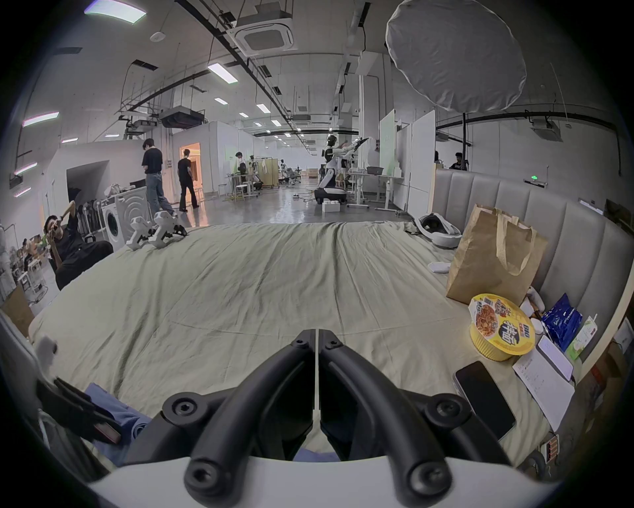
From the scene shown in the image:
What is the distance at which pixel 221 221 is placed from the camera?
10.652 feet

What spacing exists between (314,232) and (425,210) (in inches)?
92.87

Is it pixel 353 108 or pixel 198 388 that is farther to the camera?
pixel 353 108

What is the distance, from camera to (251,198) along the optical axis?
5267 millimetres

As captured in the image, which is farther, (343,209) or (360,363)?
(343,209)

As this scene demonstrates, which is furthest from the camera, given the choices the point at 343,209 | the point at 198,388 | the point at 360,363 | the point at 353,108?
the point at 353,108

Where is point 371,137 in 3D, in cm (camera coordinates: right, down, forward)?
(164.5, -350.6, 479.4)

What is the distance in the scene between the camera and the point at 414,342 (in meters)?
0.305

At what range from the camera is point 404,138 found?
3.057 m

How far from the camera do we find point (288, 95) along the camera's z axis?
5.502 meters

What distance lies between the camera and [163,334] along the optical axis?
29.0 cm

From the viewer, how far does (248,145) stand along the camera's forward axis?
6.117 metres

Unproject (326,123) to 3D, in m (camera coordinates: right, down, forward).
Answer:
(0.347, -5.046, 6.155)

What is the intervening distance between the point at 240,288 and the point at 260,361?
238 mm

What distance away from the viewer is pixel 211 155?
564.5 cm

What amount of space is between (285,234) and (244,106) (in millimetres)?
7747

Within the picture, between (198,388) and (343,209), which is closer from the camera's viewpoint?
(198,388)

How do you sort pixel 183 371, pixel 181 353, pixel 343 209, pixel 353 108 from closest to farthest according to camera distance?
pixel 183 371 < pixel 181 353 < pixel 343 209 < pixel 353 108

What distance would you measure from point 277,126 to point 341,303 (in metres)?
7.819

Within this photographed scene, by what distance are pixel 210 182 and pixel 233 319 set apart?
292.26 inches

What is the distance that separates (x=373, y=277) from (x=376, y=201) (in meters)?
4.392

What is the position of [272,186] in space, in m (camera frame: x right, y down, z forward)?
(-1.652, -2.519, 6.520)

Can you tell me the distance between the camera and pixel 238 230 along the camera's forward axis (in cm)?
92.1
